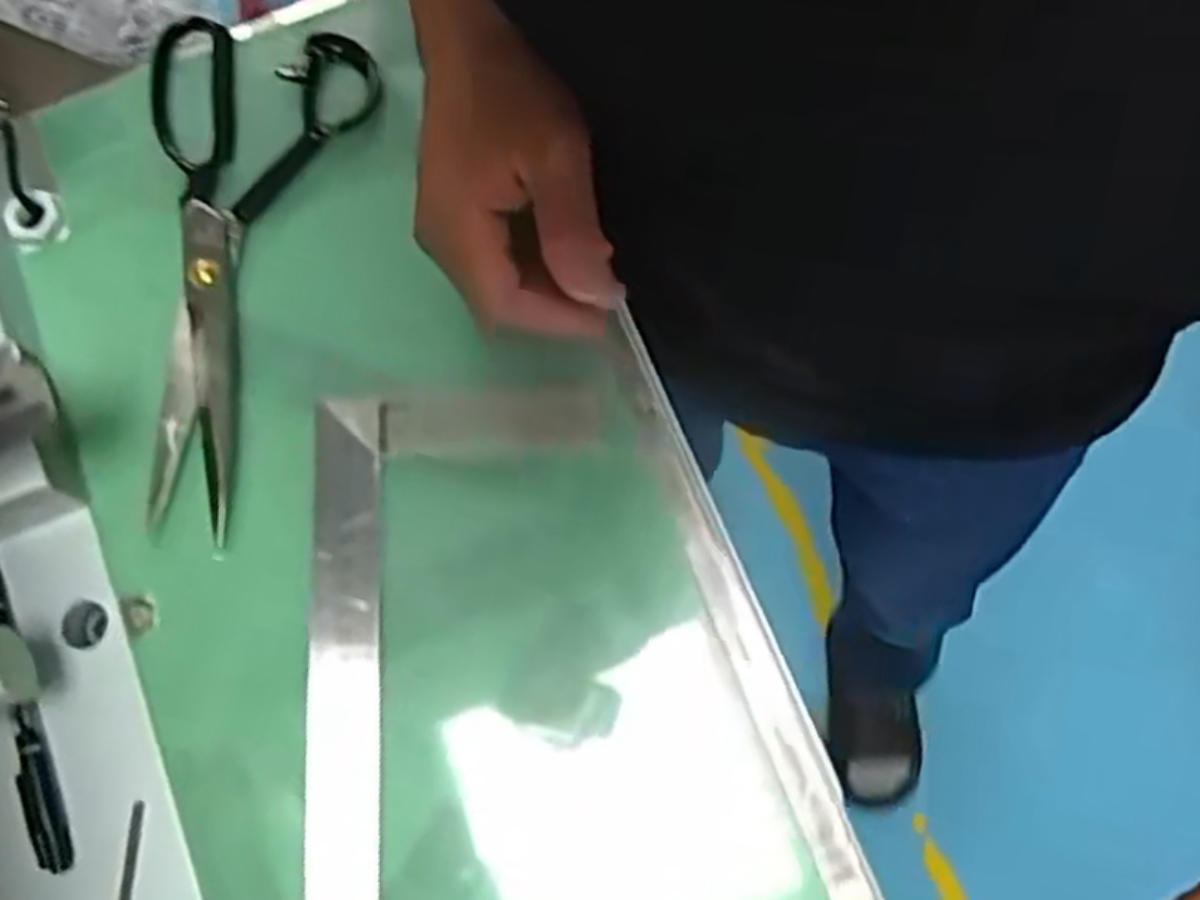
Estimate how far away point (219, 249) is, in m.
0.460
